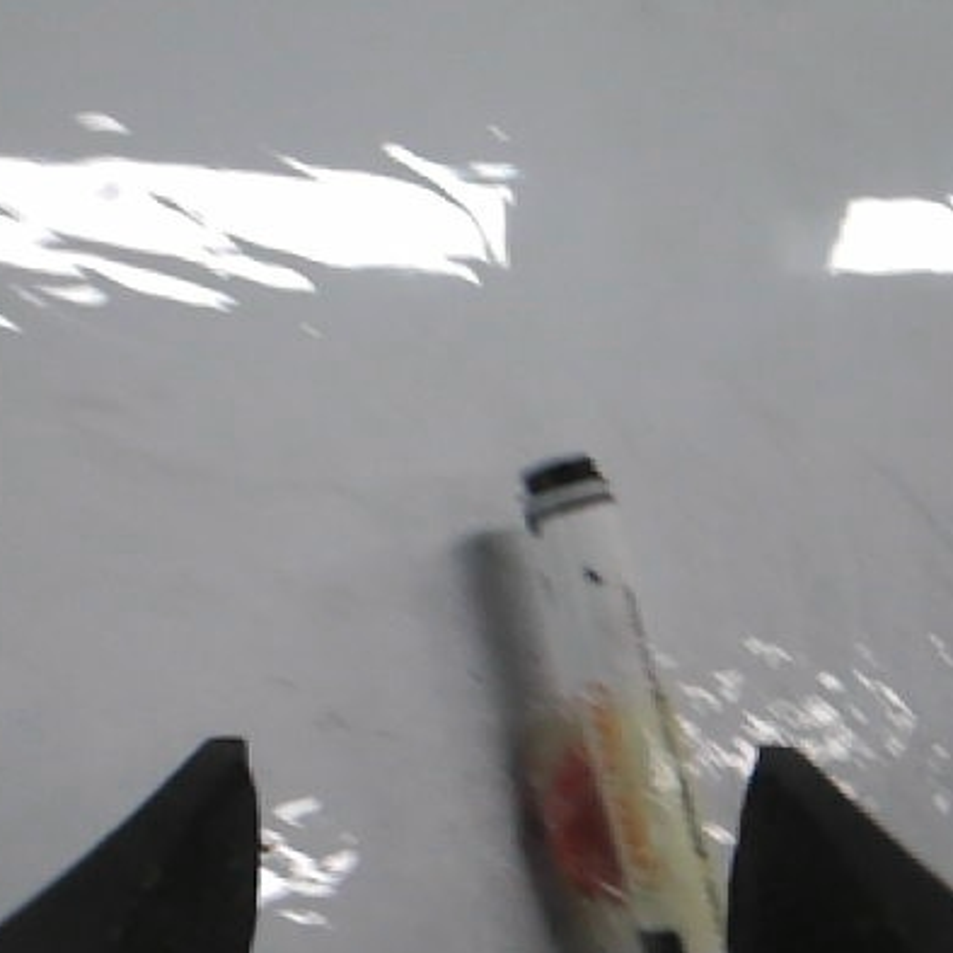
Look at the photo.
For alignment with the marker, is a rightward move of the end effector required?
Options: Yes | No
Yes
What is the remaining forward travel for the fingers to reach the marker?
Options: 11.2 centimetres | 4.0 centimetres | 18.7 centimetres | 6.7 centimetres
6.7 centimetres
